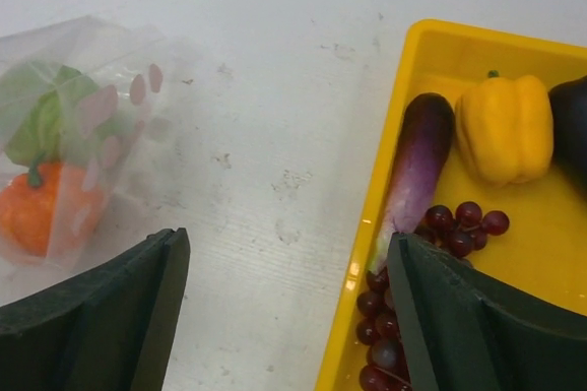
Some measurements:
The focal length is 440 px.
Question: quick check: gripper to the left of the slim purple eggplant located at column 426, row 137?
Answer: Yes

Question: For avoiding the yellow pepper, which lateral direction is correct for the gripper?
Answer: left

Question: With a forward move of 10 in, do the fingertips end up beyond where they'd be level with the yellow pepper?
Answer: Yes

